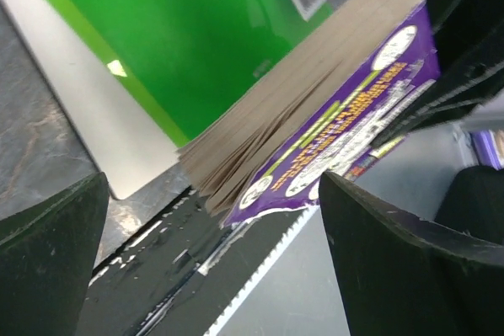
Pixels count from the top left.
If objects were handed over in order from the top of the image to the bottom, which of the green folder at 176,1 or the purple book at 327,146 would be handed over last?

the purple book

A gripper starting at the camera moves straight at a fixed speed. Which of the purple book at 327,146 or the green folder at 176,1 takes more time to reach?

the green folder

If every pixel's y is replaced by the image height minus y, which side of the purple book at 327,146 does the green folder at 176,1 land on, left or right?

left

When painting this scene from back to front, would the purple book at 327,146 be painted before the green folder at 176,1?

no

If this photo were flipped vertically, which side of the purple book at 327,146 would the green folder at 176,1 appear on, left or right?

left

